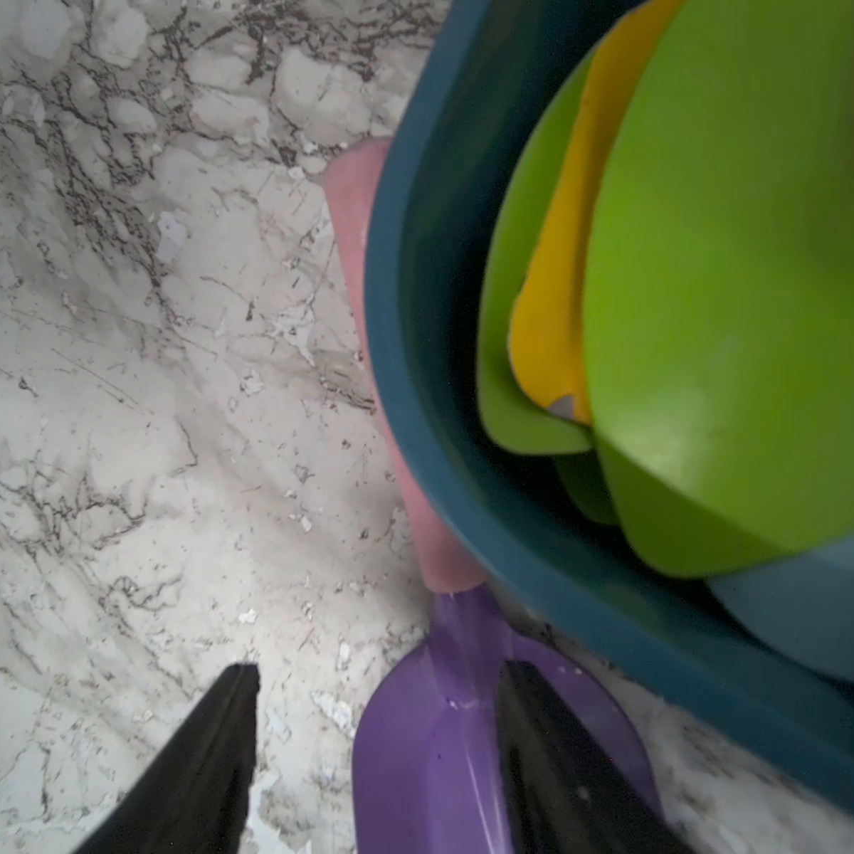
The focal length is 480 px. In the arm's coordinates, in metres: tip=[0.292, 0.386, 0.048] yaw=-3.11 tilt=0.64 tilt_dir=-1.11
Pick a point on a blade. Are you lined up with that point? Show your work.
Blade: pixel (425, 739)
Going straight down, the gripper lands at: (404, 643)
Gap right in the image ≈ 0.005 m
Gap up in the image ≈ -0.022 m
Image right, in the arm's axes = (cos(yaw), sin(yaw)) = (cos(-3.11), sin(-3.11)) = (-1.000, -0.032)
Image up, in the arm's axes = (-sin(yaw), cos(yaw)) = (0.032, -1.000)
Move = gap right × image right + gap up × image up = 0.005 × (-1.000, -0.032) + (-0.022) × (0.032, -1.000) = (-0.006, 0.022) m
Goal = tip + move = (0.292, 0.386) + (-0.006, 0.022) = (0.286, 0.408) m
Length of the move = √((-0.006)² + 0.022²) = 0.023 m
Lined up (within 0.02 m)? 0.023 ≥ 0.02, so no
